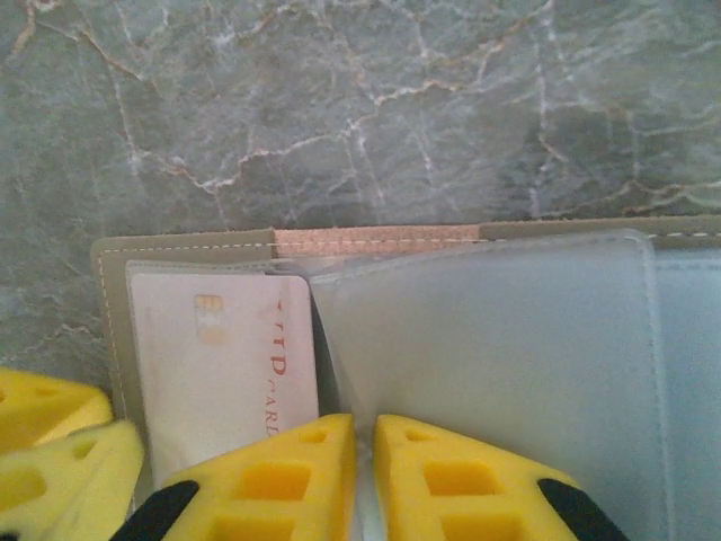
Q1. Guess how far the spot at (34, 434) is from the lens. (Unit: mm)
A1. about 112 mm

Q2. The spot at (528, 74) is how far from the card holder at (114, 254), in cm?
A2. about 11.2 cm

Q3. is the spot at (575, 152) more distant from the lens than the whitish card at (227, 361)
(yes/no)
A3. no

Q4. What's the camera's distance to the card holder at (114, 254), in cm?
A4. about 12.1 cm

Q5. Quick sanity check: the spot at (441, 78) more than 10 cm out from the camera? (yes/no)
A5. no

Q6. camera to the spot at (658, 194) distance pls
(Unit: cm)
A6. about 6.8 cm

